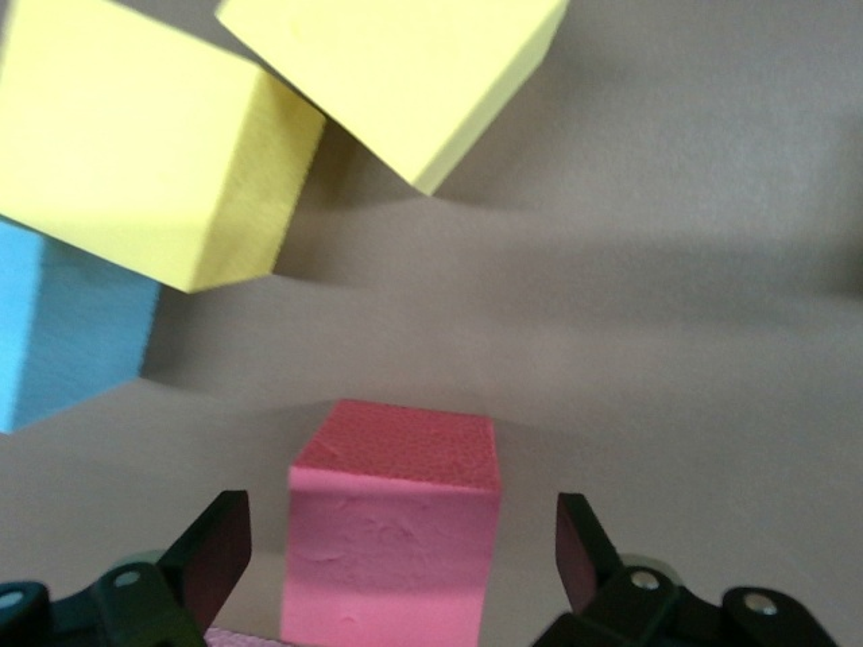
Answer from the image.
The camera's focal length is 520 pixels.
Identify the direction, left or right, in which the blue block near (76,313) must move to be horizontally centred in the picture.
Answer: Right
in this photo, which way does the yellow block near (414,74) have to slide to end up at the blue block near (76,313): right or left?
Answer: Left
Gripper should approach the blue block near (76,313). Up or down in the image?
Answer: Up
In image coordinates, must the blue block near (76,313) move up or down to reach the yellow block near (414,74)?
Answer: Up
